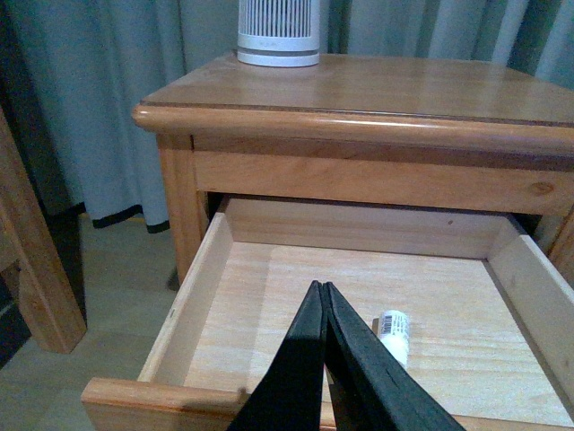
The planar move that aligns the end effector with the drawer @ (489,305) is 0.198 m right and 0.186 m down.
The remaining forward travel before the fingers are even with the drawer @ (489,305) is 0.192 m.
